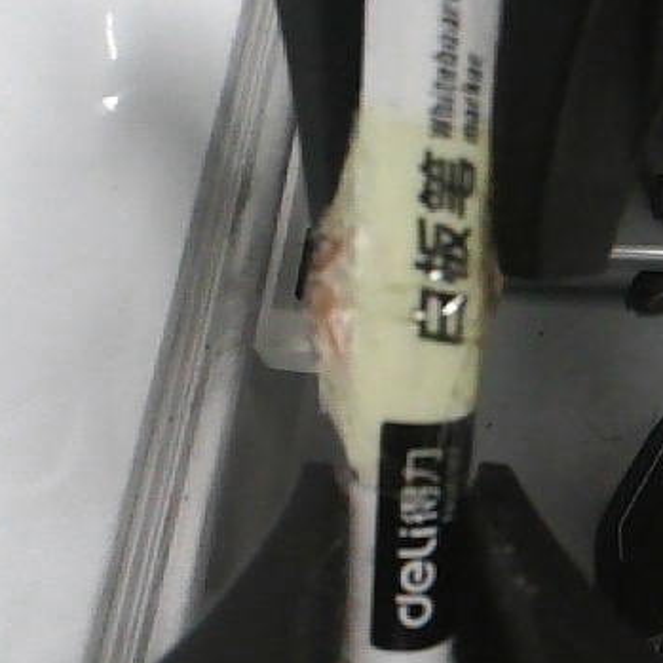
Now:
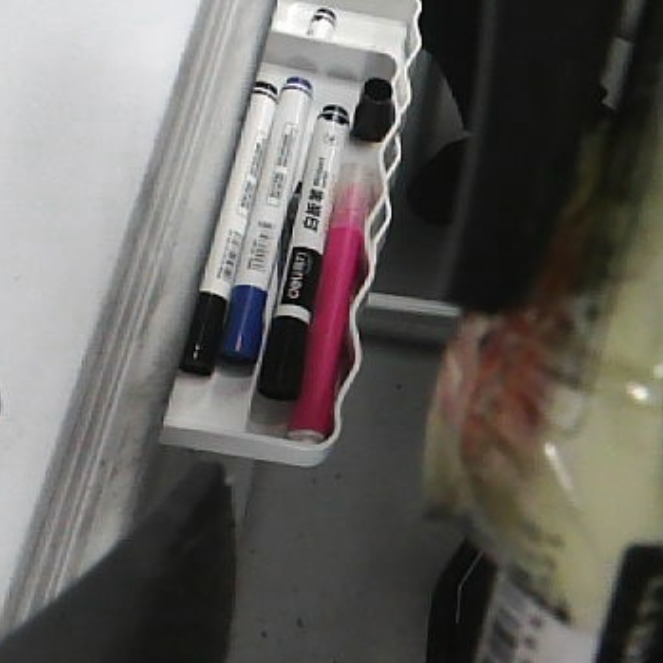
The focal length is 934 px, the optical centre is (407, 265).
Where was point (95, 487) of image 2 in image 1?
[202, 368]
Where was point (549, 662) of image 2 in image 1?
moved
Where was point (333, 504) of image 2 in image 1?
[484, 452]
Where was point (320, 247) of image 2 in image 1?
hidden
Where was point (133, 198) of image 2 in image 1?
[215, 110]
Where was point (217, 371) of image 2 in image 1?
hidden
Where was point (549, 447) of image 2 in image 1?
moved
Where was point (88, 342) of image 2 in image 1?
[184, 242]
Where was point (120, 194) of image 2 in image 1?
[202, 108]
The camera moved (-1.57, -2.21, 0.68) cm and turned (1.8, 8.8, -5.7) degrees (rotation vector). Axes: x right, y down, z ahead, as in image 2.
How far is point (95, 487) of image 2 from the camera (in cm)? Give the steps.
In image 1: (202, 368)
Lens distortion: small
Corrected for the turn = (202, 368) rotated by (-1.8, -8.8, 5.7) degrees = (33, 374)
Shift in y = 374 - 487 = -113 px
Pixels from centre = 374 - 265 = 109 px
Depth = (focal length * move down - pixels from centre * move ahead) / shift = (934 * (-2.21) - 109 * 0.68) / (-113) = (-2064.14 - 74.12) / (-113) = -2138.26 / (-113) = 18.9 cm
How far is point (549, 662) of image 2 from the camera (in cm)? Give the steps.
In image 1: it moved, so can't triangulate
Depth ≈ 8.4 cm
